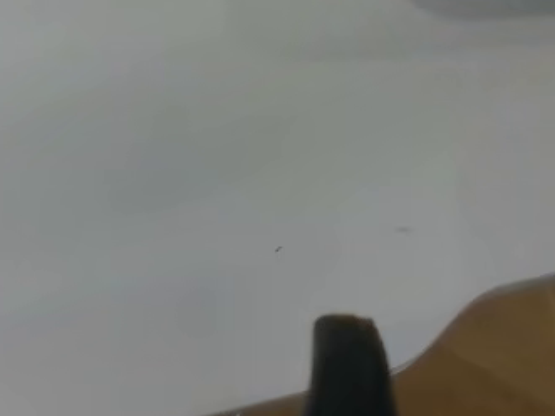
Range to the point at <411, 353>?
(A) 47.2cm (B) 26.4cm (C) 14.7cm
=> A
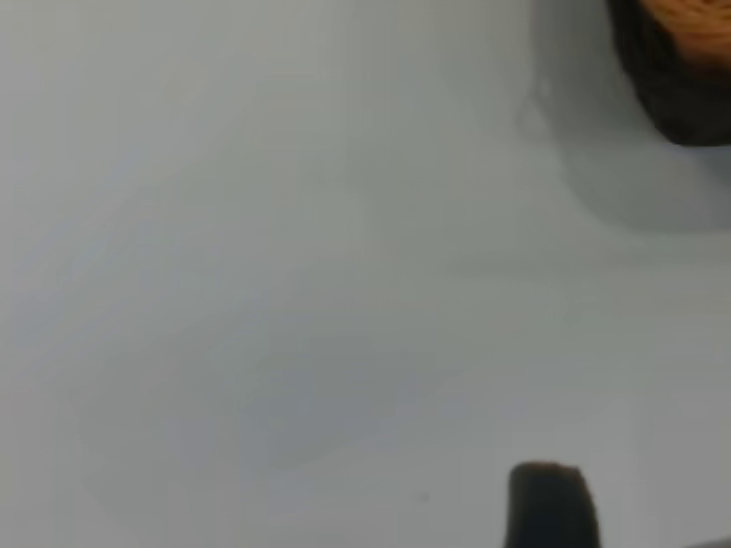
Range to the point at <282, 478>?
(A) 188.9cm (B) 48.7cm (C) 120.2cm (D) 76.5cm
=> B
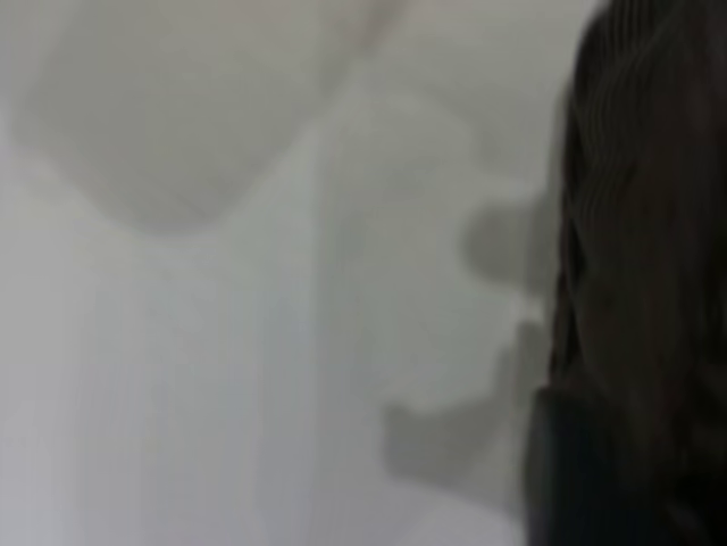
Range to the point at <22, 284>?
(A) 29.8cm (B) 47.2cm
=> A
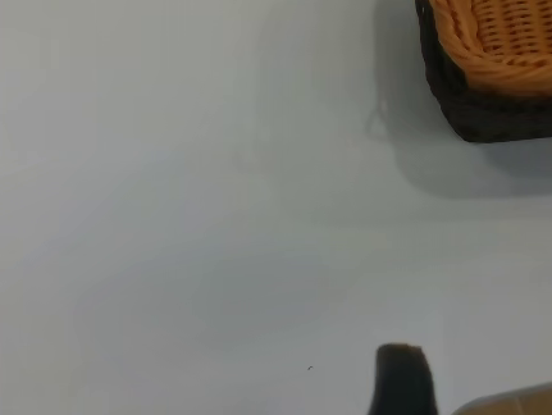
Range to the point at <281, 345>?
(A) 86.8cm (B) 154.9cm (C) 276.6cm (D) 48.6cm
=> D
